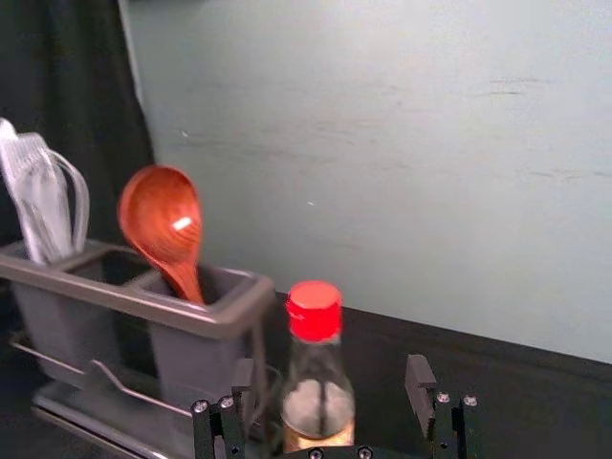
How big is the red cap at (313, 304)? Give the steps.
Actual size ~ 3.5 cm
Edge pixels: (313, 280), (313, 340)
Apparent size = 340 - 280 = 60 px
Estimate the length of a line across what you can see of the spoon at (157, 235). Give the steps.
Actual size ~ 4.8 cm
Edge pixels: (125, 236), (199, 234)
Apparent size = sqrt((199 - 125)**2 + (236 - 234)**2) = 74 px
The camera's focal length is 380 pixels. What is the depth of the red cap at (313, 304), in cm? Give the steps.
Distance from the camera = focal length * actual size / apparent size = 380 * 3.5 / 60 = 22.2 cm
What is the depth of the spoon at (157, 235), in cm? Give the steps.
Distance from the camera = focal length * actual size / apparent size = 380 * 4.8 / 74 = 24.6 cm
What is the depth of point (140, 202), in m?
0.249
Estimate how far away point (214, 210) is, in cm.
94.0
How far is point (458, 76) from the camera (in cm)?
62.7
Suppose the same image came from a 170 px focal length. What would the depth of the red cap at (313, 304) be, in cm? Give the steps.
Distance from the camera = focal length * actual size / apparent size = 170 * 3.5 / 60 = 9.9 cm
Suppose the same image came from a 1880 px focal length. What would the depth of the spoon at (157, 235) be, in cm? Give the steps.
Distance from the camera = focal length * actual size / apparent size = 1880 * 4.8 / 74 = 121.9 cm
